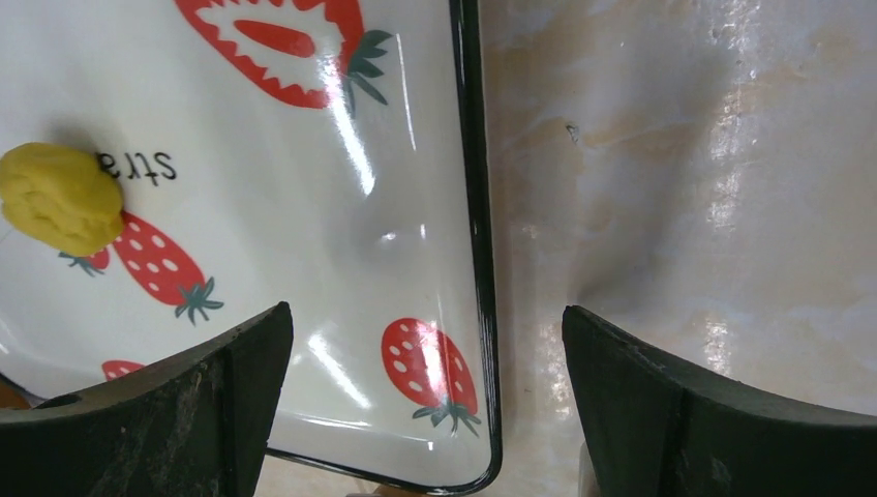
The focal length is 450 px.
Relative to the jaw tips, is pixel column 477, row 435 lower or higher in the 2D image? lower
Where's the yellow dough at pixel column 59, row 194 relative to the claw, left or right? left
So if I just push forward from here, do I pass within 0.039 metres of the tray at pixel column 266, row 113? no
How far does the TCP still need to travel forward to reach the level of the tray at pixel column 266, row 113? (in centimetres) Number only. 4.5
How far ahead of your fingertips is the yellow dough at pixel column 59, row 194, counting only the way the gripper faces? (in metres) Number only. 0.037
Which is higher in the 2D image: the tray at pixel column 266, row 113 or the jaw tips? the tray at pixel column 266, row 113
